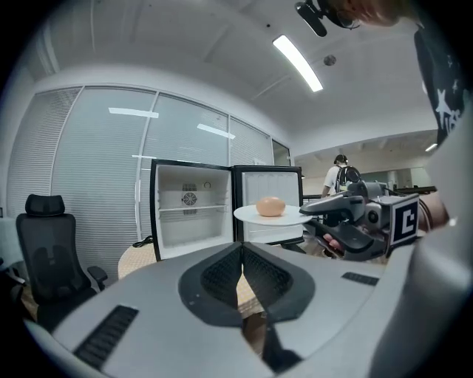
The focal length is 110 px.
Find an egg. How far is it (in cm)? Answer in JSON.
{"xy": [271, 206], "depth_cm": 20.7}
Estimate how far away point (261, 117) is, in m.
2.165
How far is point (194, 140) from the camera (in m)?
1.290
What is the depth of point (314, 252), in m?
1.554
